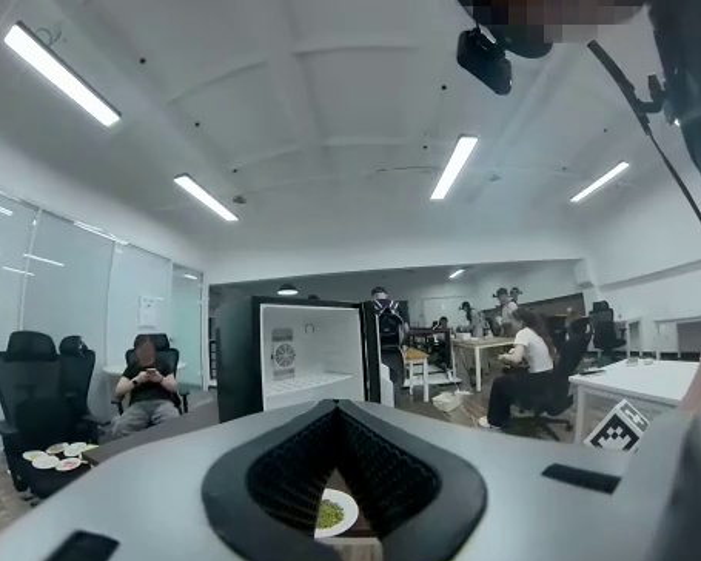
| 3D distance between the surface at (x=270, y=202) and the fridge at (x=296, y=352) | 4.174 m |
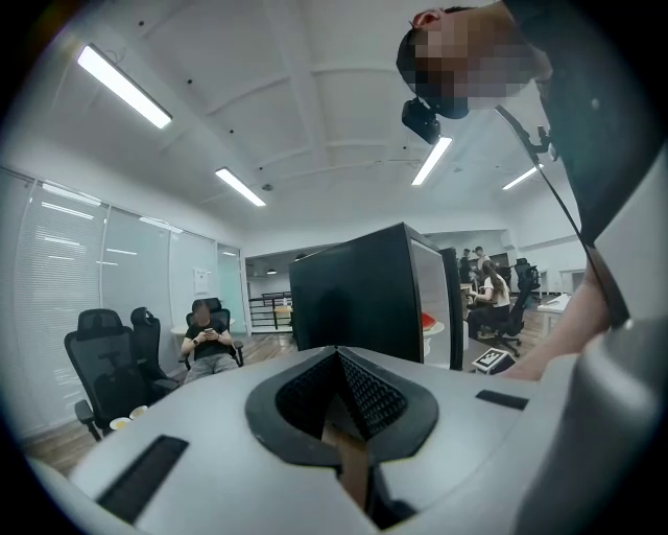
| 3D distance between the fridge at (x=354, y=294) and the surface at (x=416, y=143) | 3.778 m |
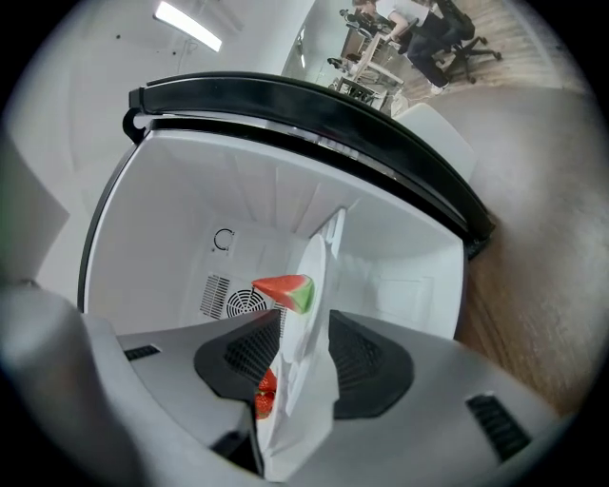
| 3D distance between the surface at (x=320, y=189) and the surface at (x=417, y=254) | 0.195 m |
